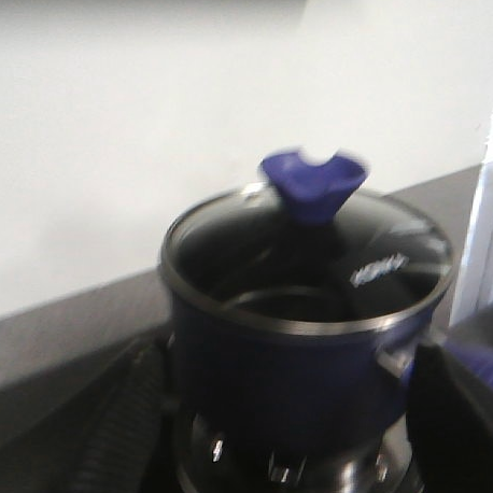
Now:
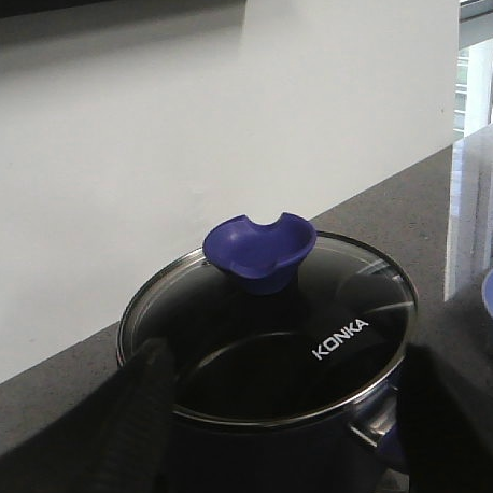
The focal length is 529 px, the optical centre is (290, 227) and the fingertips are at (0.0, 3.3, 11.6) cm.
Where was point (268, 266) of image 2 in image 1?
[322, 188]
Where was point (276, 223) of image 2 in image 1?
[327, 164]
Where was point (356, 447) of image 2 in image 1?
[377, 380]
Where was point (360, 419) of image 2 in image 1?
[385, 349]
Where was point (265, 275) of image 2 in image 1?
[317, 196]
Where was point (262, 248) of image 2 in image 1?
[314, 177]
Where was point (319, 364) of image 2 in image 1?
[353, 291]
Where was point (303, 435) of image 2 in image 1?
[328, 353]
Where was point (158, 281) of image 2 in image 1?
[203, 207]
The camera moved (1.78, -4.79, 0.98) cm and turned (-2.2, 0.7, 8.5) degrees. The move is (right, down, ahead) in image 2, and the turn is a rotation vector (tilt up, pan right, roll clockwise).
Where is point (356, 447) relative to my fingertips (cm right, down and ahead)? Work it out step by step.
Same point in image 1: (377, 380)
Lens distortion: small
With the camera's turn undone = (377, 380) rotated by (2.2, -0.7, -8.5) degrees = (389, 344)
Shift in y = 344 − 447 = -103 px
Pixels from centre = 344 − 227 = 117 px
Depth = (focal length × move down − pixels from centre × move ahead) / shift = (529 × (-4.79) − 117 × 0.98) / (-103) = (-2533.91 − 114.66) / (-103) = -2648.57 / (-103) = 25.7 cm
Right of the camera = (x − centre x) × depth / focal length = (356 − 290) × 25.7 / 529 = 3.2 cm
Down from the camera = (y − centre y) × depth / focal length = (447 − 227) × 25.7 / 529 = 10.7 cm
Offset = (right, down, depth) − fingertips = (3.2, 10.7, 25.7) − (0.0, 3.3, 11.6) = (3.2, 7.4, 14.1) cm
Is that point where the fingertips would close? no
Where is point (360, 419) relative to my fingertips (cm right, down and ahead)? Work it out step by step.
Same point in image 1: (385, 349)
Lens distortion: small
With the camera's turn undone = (385, 349) rotated by (2.2, -0.7, -8.5) degrees = (393, 313)
Shift in y = 313 − 419 = -106 px
Pixels from centre = 313 − 227 = 86 px
Depth = (focal length × move down − pixels from centre × move ahead) / shift = (529 × (-4.79) − 86 × 0.98) / (-106) = (-2533.91 − 84.28) / (-106) = -2618.19 / (-106) = 24.7 cm
Right of the camera = (x − centre x) × depth / focal length = (360 − 290) × 24.7 / 529 = 3.3 cm
Down from the camera = (y − centre y) × depth / focal length = (419 − 227) × 24.7 / 529 = 9.0 cm
Offset = (right, down, depth) − fingertips = (3.3, 9.0, 24.7) − (0.0, 3.3, 11.6) = (3.3, 5.7, 13.1) cm
Is that point where the fingertips would close? no
